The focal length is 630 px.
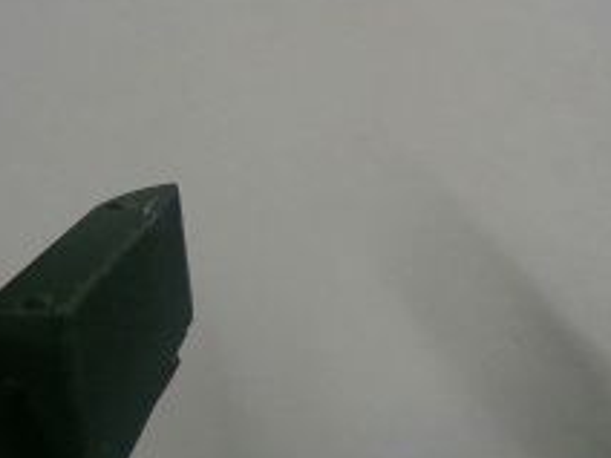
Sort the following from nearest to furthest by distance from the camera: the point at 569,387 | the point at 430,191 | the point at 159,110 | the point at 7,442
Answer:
the point at 7,442 < the point at 569,387 < the point at 430,191 < the point at 159,110

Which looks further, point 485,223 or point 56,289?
point 485,223

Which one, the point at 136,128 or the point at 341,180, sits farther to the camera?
the point at 136,128

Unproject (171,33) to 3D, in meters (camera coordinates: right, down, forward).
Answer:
(-0.047, -0.070, 0.232)

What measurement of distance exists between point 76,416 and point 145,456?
0.10m

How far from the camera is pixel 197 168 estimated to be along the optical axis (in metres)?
0.20

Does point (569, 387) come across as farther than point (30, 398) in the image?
Yes

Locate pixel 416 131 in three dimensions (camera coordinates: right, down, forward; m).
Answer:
(0.032, -0.028, 0.176)

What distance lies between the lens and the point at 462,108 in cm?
17.3

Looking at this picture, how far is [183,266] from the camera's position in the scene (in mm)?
100

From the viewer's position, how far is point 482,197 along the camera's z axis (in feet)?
0.52

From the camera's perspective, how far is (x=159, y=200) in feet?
0.31

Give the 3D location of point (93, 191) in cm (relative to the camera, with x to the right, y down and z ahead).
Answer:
(-6.7, -1.2, 21.0)

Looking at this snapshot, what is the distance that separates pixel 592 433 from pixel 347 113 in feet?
0.36

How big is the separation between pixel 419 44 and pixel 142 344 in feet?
0.45

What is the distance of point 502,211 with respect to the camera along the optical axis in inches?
6.12

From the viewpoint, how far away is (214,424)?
15.9cm

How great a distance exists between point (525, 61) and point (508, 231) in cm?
5.4

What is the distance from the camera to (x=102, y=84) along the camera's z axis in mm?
232

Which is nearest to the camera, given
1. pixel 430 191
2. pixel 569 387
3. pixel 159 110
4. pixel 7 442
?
pixel 7 442

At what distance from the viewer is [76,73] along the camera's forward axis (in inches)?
9.47

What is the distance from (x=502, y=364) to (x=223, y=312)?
75 millimetres

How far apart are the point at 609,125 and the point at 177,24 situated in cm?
15.4
